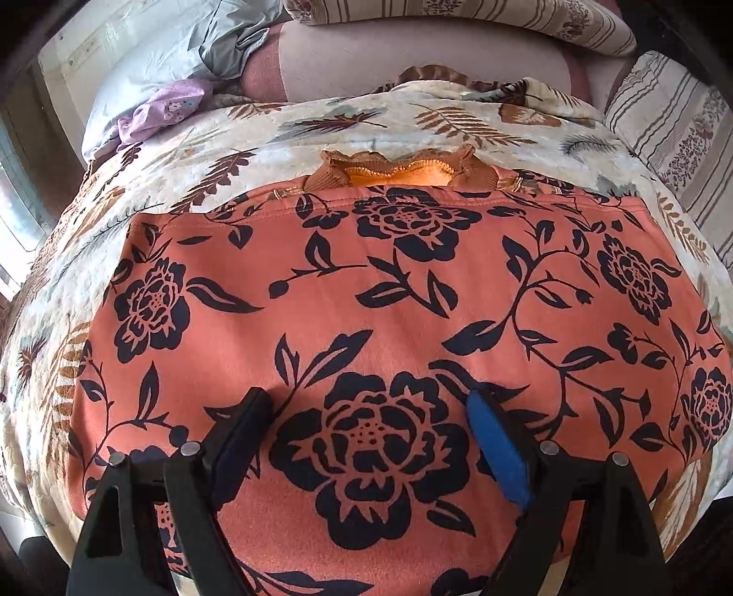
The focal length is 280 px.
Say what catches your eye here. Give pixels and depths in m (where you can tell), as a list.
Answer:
- lilac cloth (161, 110)
- cream leaf-patterned blanket (321, 133): 0.293 m
- coral garment (367, 275): 0.137 m
- grey-blue pillow (193, 46)

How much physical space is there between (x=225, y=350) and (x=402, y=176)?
0.605 ft

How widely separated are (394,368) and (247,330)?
70 mm

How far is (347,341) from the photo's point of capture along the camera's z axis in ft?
0.39

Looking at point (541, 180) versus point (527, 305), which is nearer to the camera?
point (527, 305)

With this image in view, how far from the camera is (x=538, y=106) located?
0.34 m

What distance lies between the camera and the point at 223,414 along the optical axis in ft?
0.34

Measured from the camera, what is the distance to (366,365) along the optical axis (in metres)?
0.11

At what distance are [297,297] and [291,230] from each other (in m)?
0.05

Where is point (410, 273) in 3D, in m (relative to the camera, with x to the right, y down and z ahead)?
(0.022, -0.021, 0.137)

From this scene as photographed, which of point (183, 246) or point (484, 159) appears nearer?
point (183, 246)

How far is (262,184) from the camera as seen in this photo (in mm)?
237

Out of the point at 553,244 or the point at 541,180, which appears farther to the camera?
the point at 541,180

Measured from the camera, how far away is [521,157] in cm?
24.5

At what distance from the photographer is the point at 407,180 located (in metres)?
0.21

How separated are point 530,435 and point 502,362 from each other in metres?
0.04

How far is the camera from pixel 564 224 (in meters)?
0.15

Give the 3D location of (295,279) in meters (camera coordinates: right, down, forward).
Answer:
(-0.035, -0.018, 0.139)
